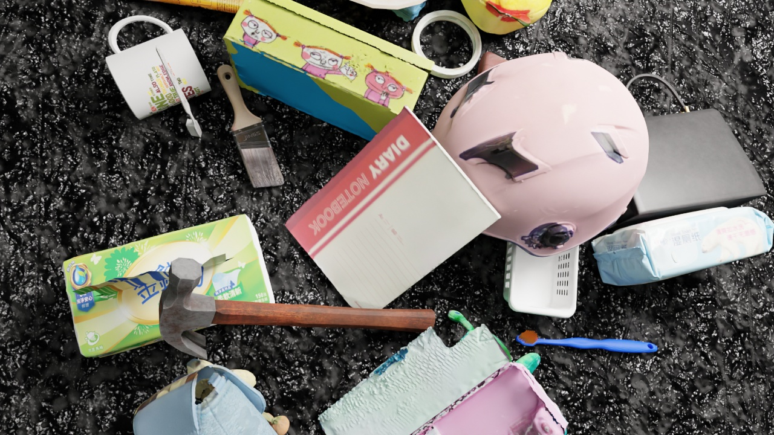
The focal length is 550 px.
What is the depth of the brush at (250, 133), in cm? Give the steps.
Edges: (224, 64), (269, 186)
Physical span parallel to the image plane ≈ 15.3 cm
Apparent span = √((269 - 224)² + (186 - 64)²) = 130 px
Distance from the camera = focal length · physical span / apparent span = 550 · 15.3 / 130 = 64.7 cm
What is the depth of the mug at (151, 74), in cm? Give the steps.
Edges: (129, 16), (171, 106)
Physical span parallel to the image plane ≈ 11.4 cm
Apparent span = √((171 - 129)² + (106 - 16)²) = 99 px
Distance from the camera = focal length · physical span / apparent span = 550 · 11.4 / 99 = 63.3 cm
